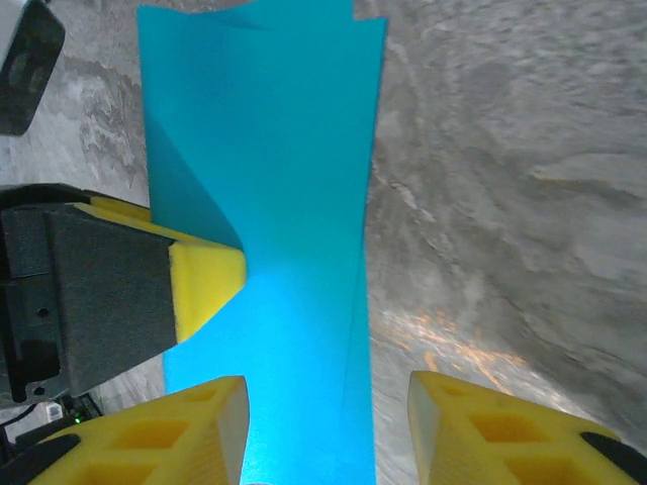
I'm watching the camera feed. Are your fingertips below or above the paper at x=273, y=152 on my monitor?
Below.
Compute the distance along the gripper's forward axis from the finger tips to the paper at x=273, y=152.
About 77 millimeters.
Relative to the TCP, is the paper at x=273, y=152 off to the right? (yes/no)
No.
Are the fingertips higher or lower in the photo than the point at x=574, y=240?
Lower.
